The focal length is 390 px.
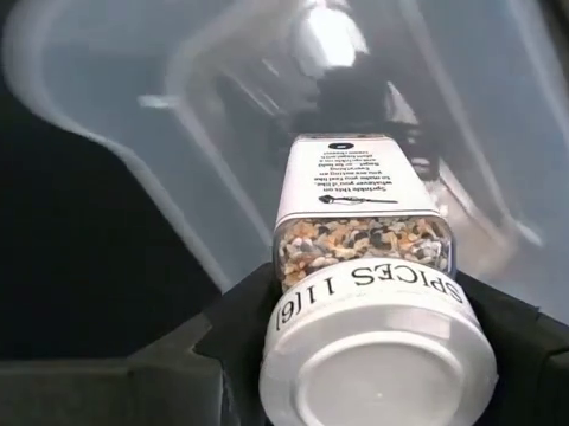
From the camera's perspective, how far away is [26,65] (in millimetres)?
210

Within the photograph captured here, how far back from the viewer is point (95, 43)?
0.200 meters

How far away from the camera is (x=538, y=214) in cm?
18.4

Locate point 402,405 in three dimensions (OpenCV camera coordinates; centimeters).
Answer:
(2.3, 3.7, 7.2)

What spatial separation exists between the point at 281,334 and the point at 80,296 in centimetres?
21.9

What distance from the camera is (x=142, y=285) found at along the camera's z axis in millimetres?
237

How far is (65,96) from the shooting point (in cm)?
21.1

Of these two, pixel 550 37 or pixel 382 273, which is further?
pixel 550 37

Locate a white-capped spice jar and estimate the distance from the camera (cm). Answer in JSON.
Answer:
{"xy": [360, 247], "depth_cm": 8.5}

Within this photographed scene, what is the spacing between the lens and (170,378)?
0.047 meters

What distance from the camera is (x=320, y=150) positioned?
133 millimetres

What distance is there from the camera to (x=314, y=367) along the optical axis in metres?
0.069

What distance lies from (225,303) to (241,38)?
0.146 meters

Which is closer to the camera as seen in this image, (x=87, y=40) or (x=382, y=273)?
(x=382, y=273)

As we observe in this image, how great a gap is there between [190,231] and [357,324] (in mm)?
167

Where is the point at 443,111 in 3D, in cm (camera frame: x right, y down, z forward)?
(7.7, -4.9, 17.9)

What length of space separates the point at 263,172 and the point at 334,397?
0.144m

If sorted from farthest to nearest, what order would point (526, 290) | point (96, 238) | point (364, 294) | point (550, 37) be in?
point (96, 238) > point (526, 290) > point (550, 37) > point (364, 294)
